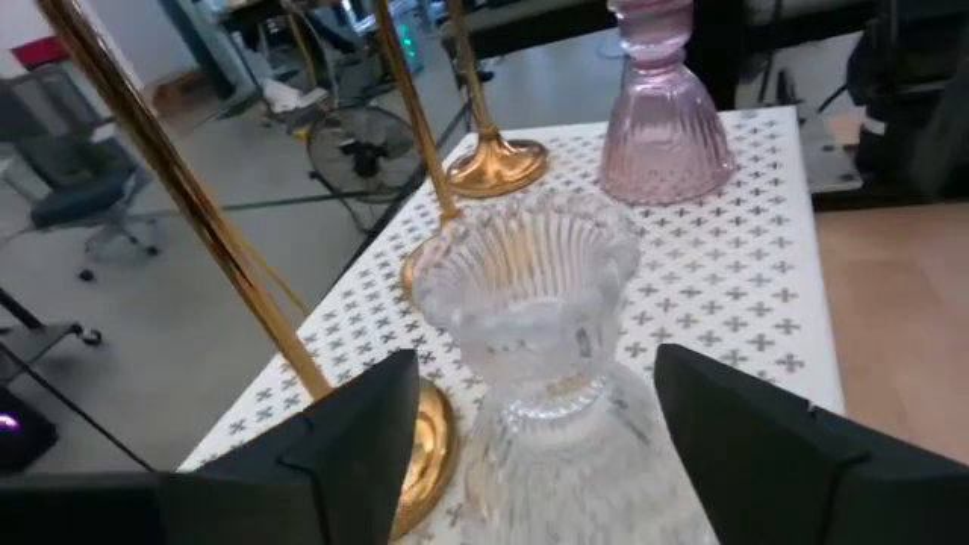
Operator: How far left or right of the fingertips is the white patterned raised platform located at column 727, row 288? Measure in inches. Round it.
Robot: 3 inches right
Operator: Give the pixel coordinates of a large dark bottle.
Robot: Can't see any large dark bottle
